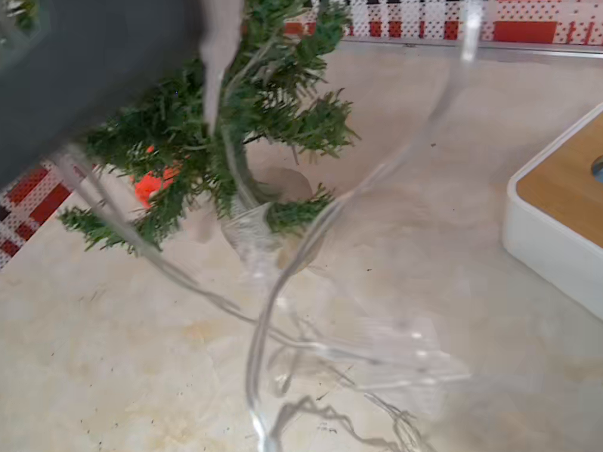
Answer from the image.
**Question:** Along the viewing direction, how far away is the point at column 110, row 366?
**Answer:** 0.388 m

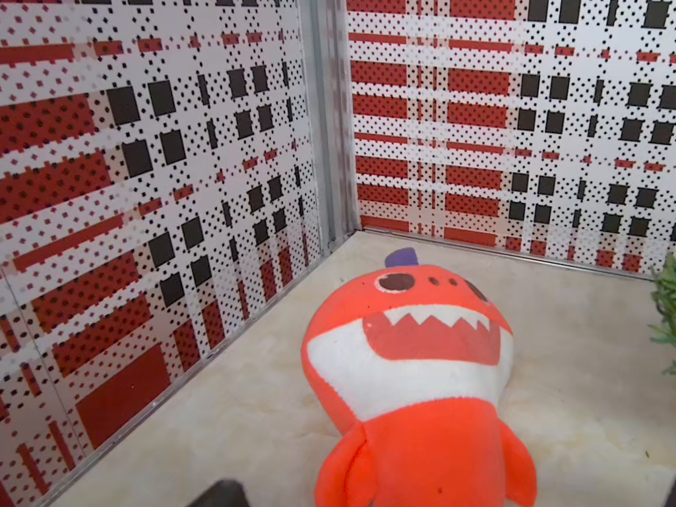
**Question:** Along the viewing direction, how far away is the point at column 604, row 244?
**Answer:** 0.464 m

